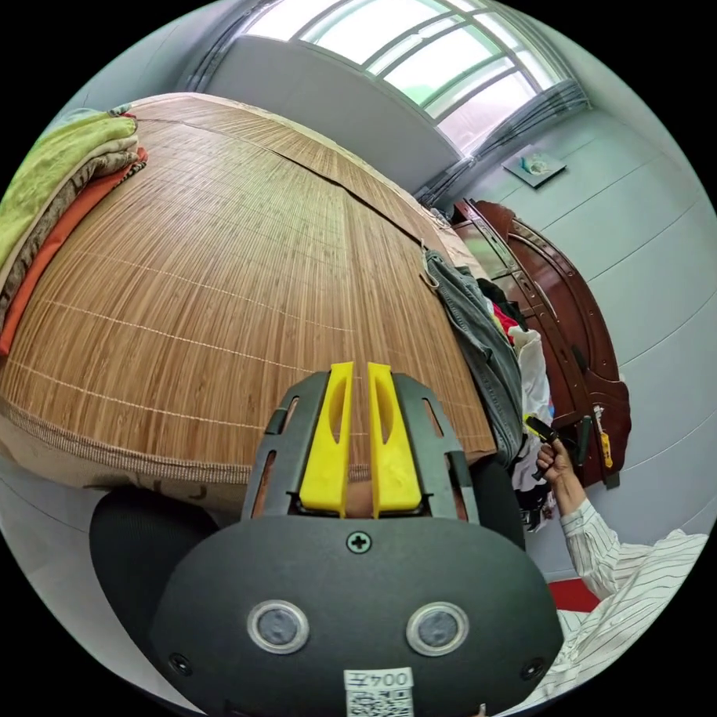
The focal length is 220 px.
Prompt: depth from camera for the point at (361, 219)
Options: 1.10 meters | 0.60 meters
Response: 0.60 meters

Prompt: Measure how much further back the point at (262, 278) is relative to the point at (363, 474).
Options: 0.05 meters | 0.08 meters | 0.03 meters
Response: 0.05 meters

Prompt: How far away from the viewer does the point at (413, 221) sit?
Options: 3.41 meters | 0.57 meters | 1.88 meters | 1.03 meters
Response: 1.03 meters

